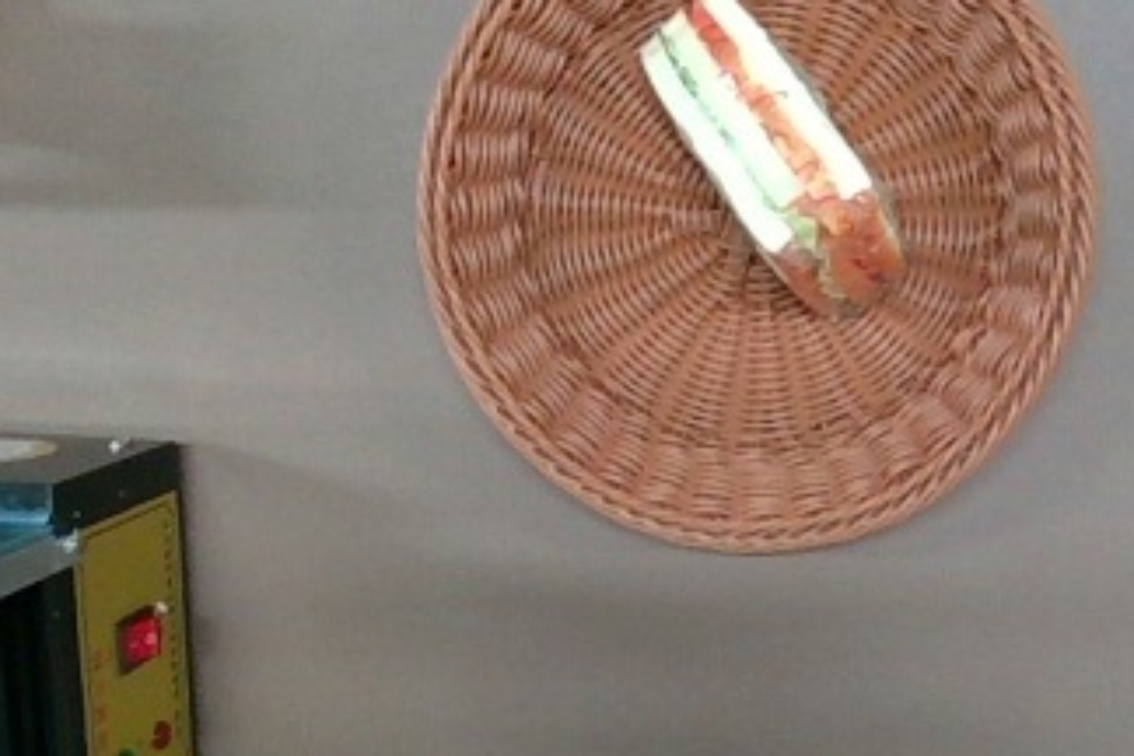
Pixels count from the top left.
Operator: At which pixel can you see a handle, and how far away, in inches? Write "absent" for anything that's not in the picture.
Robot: absent
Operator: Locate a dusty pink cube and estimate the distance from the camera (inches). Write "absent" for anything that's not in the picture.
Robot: absent
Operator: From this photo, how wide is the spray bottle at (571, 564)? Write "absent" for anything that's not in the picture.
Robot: absent
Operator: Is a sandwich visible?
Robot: yes
